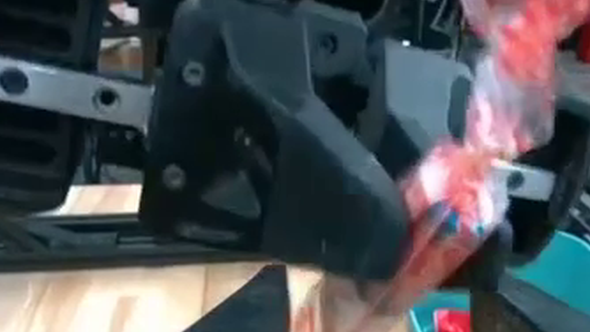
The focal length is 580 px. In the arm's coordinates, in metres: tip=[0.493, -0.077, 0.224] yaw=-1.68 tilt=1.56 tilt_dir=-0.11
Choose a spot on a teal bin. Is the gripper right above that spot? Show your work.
Teal bin: at (573, 272)
Going straight down, the gripper lands: below the picture
Gap right in the picture ≈ 0.173 m
Gap up in the picture ≈ 0.289 m
Picture right, in the arm's axes = (cos(yaw), sin(yaw)) = (cos(-1.68), sin(-1.68)) = (-0.109, -0.994)
Picture up, in the arm's axes = (-sin(yaw), cos(yaw)) = (0.994, -0.109)
Move = gap right * picture right + gap up * picture up = 0.173 * (-0.109, -0.994) + 0.289 * (0.994, -0.109) = (0.268, -0.203) m
New position = tip + move = (0.493, -0.077) + (0.268, -0.203) = (0.761, -0.280) m
Length of the move = sqrt(0.268^2 + (-0.203)^2) = 0.336 m
Lined up (within 0.02 m)? 0.336 >= 0.02, so no
